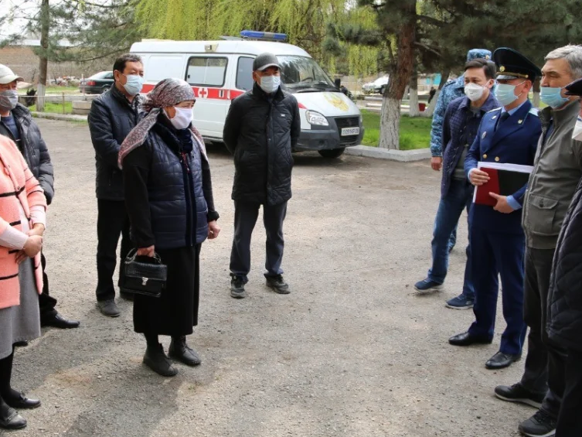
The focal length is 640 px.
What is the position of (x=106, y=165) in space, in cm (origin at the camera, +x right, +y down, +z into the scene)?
(-147, -42, 496)

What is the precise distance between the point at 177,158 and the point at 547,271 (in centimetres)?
221

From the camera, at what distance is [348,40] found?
14.0 meters

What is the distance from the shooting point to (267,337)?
4708 millimetres

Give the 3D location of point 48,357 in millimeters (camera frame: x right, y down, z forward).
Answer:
(-1632, 935, 4204)

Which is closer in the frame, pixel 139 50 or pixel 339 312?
pixel 339 312

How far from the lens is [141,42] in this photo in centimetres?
1458

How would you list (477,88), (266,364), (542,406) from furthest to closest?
1. (477,88)
2. (266,364)
3. (542,406)

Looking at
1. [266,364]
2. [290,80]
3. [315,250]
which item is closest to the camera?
[266,364]

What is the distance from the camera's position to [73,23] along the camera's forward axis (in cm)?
2323

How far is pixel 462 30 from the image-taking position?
473 inches

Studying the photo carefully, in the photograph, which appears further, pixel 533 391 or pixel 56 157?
pixel 56 157

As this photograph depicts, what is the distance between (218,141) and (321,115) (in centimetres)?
304

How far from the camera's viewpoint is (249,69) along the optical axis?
490 inches

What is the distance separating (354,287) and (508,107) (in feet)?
7.20

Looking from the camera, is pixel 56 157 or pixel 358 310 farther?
pixel 56 157

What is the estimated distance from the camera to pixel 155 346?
4.07 meters

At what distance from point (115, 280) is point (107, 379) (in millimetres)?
1983

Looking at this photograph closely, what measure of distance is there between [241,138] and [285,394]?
2.41 metres

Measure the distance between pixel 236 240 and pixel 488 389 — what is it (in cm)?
241

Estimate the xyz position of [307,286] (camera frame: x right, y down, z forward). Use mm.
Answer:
(143, 616, 5806)

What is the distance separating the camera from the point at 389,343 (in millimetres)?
4683

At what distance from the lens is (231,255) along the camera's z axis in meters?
5.64
